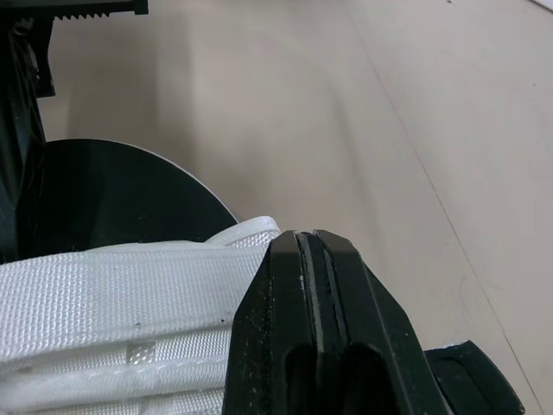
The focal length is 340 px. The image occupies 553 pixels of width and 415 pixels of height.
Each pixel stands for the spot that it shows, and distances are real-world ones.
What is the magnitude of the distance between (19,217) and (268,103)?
0.475 ft

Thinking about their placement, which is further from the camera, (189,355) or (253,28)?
(253,28)

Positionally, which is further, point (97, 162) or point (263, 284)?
point (97, 162)

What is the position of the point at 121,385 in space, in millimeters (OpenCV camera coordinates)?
(-37, 42, 78)

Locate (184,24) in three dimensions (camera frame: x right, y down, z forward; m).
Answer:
(-0.059, -0.117, 0.214)

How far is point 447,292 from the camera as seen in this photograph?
7.09 inches

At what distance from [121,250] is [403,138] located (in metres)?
0.186

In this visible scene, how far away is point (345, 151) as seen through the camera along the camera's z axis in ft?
0.669

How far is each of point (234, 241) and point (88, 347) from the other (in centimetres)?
4.8

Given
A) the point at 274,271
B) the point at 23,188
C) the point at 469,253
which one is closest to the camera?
the point at 274,271

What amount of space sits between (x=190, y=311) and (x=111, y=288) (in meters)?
0.021

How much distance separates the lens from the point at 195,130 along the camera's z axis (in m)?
0.183

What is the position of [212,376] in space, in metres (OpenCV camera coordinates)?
(-0.016, 0.042, 0.083)

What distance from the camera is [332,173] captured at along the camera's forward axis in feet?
0.638

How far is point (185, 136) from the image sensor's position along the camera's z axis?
180 mm

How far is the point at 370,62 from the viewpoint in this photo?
0.244m

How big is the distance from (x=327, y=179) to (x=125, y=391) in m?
0.143

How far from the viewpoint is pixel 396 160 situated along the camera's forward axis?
0.211 m

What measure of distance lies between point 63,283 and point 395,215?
16.4cm

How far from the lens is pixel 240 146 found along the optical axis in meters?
0.186

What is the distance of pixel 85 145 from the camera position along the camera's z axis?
0.432 ft

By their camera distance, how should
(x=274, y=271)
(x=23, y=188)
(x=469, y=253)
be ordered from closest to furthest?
(x=274, y=271) < (x=23, y=188) < (x=469, y=253)

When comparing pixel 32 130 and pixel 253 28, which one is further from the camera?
pixel 253 28
